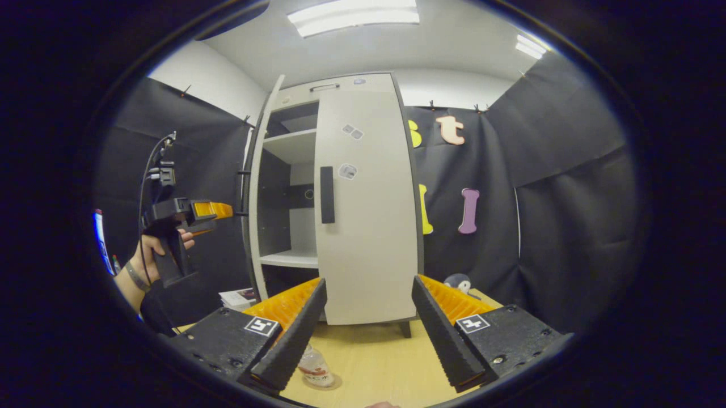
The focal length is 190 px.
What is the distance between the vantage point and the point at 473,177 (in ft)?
3.048

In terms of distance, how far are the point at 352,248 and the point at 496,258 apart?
101.8 cm

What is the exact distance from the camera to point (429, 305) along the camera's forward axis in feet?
0.324

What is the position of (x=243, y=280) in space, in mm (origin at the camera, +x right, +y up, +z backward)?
(-843, -568, -968)

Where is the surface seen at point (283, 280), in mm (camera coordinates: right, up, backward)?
(-341, -344, -660)

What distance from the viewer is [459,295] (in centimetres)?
10.0

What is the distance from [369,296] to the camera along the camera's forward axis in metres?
0.428

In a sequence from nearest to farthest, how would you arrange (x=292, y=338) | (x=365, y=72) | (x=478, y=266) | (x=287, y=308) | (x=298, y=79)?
(x=292, y=338) → (x=287, y=308) → (x=365, y=72) → (x=478, y=266) → (x=298, y=79)

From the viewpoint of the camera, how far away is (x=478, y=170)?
0.928 metres

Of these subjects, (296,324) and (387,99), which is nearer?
(296,324)

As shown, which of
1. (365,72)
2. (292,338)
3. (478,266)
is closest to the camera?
(292,338)

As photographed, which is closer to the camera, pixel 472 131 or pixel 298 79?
pixel 472 131

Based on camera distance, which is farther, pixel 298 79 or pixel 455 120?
pixel 298 79

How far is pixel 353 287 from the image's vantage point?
17.10 inches

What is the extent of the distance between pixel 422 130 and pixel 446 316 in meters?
1.189

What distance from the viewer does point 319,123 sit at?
49.6cm

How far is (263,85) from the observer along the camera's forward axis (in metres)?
1.429

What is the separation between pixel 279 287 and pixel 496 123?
5.218 feet

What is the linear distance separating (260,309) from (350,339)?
557 millimetres

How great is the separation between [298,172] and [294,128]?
0.241 metres

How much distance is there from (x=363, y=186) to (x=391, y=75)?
536mm

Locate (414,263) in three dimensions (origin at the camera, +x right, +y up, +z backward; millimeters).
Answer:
(130, -158, -432)

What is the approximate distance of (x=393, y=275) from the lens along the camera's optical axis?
0.432 m
